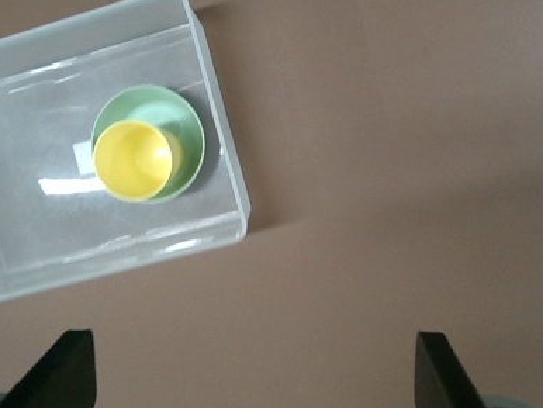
> How far in front of the end effector tip, along its axis, is the small yellow plastic cup near (x=137, y=156)? Answer in a sentence.
The forward offset of the small yellow plastic cup near (x=137, y=156) from the gripper's fingertips along the tool axis is 38.4 centimeters.
> Give the horizontal offset in the image from the fingertips to the small yellow plastic cup near (x=137, y=156). Answer in a sentence.
Seen from the wrist camera, the small yellow plastic cup near (x=137, y=156) is offset from the fingertips by 14.3 centimeters left.
